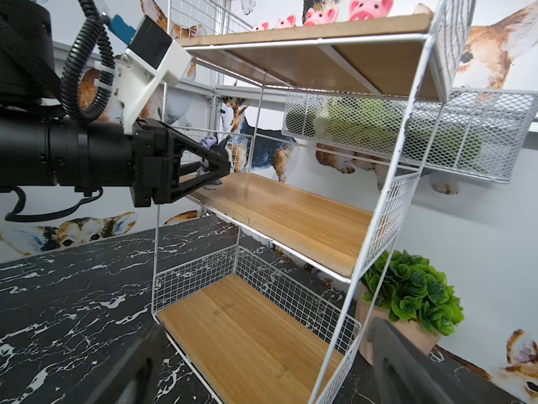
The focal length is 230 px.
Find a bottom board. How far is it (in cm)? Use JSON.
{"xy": [257, 355], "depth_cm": 37.4}
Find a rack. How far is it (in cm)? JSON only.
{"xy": [251, 328], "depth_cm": 42.0}
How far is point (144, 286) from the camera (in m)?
0.485
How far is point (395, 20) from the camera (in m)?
0.145
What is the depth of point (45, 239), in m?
0.584
